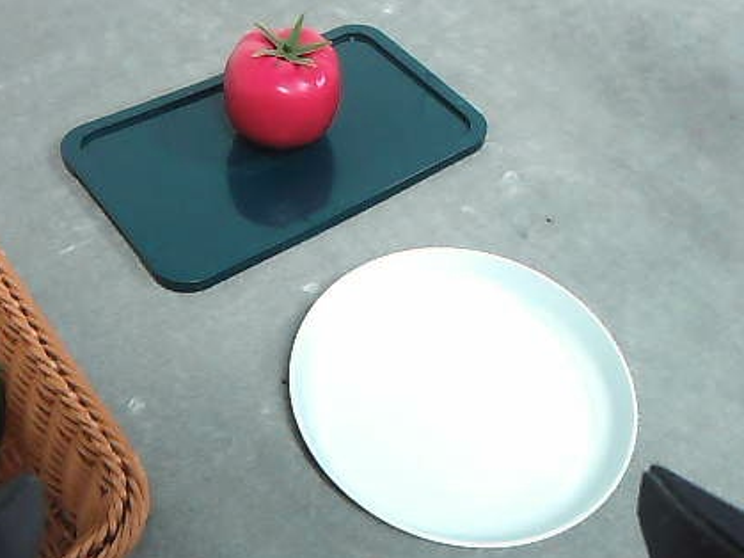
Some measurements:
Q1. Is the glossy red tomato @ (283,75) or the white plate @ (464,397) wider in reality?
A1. the white plate

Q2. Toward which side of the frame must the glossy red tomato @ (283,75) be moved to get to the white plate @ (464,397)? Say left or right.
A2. right

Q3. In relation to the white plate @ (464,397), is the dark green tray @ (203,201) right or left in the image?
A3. left

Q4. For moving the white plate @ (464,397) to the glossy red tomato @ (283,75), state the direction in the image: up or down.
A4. up

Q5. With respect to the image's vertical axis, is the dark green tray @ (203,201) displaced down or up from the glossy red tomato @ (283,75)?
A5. down

